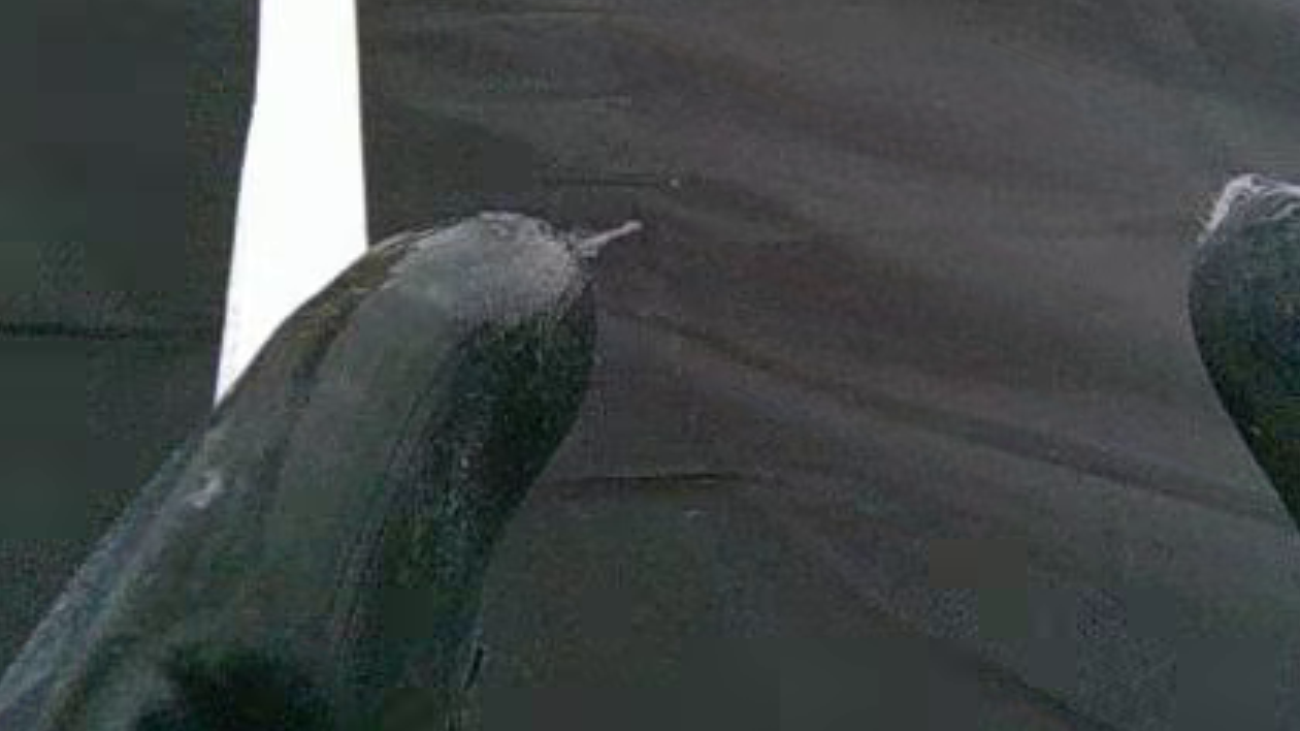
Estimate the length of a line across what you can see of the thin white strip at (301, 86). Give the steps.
Actual span ~ 2.7 cm
Edge pixels: (254, 82), (361, 92)
Apparent span = sqrt((361 - 254)**2 + (92 - 82)**2) = 107 px
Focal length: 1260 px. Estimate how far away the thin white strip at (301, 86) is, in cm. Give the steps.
Distance = focal length * actual span / apparent span = 1260 * 2.7 / 107 = 31.8 cm
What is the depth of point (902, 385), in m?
0.248
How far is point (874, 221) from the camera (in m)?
0.287
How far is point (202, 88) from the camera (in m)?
0.314
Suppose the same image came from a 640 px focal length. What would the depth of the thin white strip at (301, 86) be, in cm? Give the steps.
Distance = focal length * actual span / apparent span = 640 * 2.7 / 107 = 16.1 cm
